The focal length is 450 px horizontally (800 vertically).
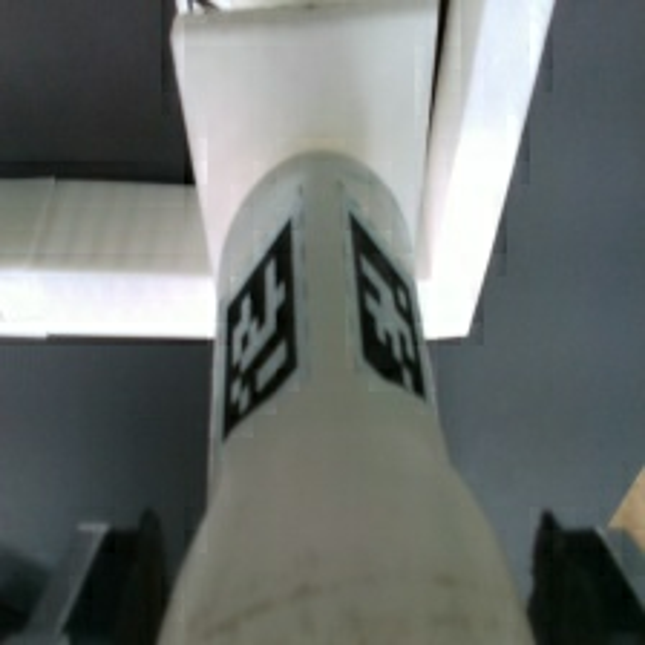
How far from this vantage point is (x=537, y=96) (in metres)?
0.18

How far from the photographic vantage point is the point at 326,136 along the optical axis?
0.12 metres

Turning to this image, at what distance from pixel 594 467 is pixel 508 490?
0.178ft

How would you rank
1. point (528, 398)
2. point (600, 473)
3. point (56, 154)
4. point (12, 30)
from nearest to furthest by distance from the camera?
point (12, 30) → point (56, 154) → point (528, 398) → point (600, 473)

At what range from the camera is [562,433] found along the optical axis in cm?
27.6

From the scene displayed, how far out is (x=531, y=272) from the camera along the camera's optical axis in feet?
0.71

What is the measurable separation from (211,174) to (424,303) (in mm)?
90

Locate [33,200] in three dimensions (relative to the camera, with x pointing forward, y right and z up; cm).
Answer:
(17.9, -11.5, 2.6)

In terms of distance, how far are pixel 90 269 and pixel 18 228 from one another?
3.2 cm

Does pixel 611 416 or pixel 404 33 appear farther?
pixel 611 416

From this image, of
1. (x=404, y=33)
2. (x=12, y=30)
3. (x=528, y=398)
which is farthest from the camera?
(x=528, y=398)

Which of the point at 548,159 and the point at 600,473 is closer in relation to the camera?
the point at 548,159

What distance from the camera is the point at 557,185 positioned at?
7.73 inches

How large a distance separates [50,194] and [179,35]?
0.10m

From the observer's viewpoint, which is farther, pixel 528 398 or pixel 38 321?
pixel 528 398

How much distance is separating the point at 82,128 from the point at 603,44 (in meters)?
0.20

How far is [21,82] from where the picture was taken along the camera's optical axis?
167 mm

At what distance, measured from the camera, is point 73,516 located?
29.5 centimetres

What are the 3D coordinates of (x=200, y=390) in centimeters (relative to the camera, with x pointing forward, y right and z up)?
(24.6, -6.9, -2.2)

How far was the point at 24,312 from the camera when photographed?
172mm

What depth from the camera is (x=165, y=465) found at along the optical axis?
10.81 inches

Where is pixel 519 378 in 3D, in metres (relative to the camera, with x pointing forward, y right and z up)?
(0.252, 0.106, -0.019)

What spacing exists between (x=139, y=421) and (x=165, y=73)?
0.426ft
